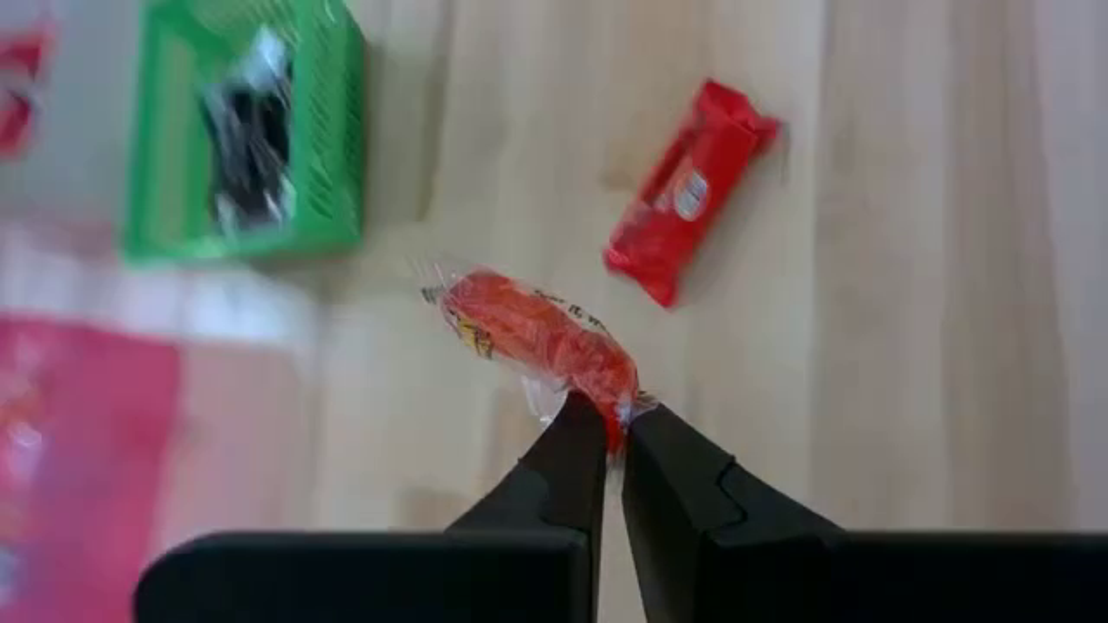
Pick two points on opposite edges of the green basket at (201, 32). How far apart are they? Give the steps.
Real size ~ 11.5 cm
Edges: (135, 131), (362, 131)
Apparent size = 362 - 135 = 227 px
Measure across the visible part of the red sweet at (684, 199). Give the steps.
Real size ~ 8.7 cm
Edges: (637, 279), (746, 98)
Apparent size = sqrt((746 - 637)**2 + (279 - 98)**2) = 211 px
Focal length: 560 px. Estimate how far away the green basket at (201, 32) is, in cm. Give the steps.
Distance = focal length * real size / apparent size = 560 * 11.5 / 227 = 28.4 cm
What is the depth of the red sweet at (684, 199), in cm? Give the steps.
Distance = focal length * real size / apparent size = 560 * 8.7 / 211 = 23.1 cm
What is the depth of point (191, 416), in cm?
31.8
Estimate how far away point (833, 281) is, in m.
0.21
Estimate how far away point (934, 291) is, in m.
0.20
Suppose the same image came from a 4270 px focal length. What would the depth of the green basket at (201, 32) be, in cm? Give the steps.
Distance = focal length * real size / apparent size = 4270 * 11.5 / 227 = 216.3 cm
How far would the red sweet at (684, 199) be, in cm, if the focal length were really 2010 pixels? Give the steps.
Distance = focal length * real size / apparent size = 2010 * 8.7 / 211 = 82.9 cm
